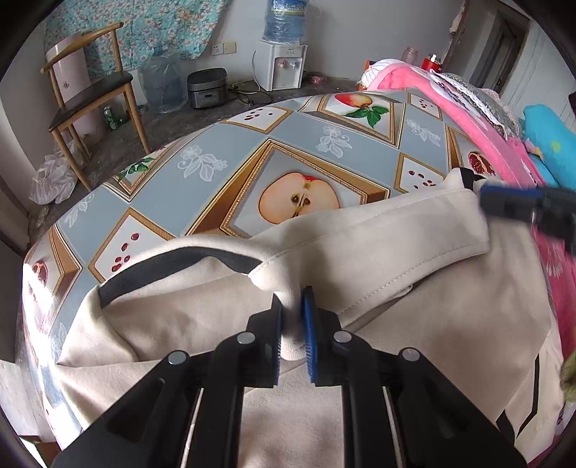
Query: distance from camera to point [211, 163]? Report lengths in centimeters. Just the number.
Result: 19.0
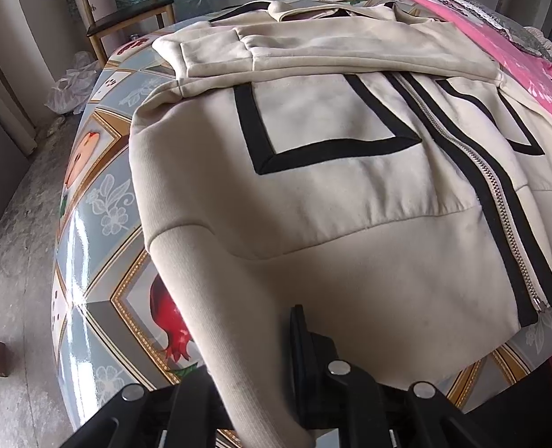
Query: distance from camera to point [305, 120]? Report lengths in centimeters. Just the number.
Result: 18.3
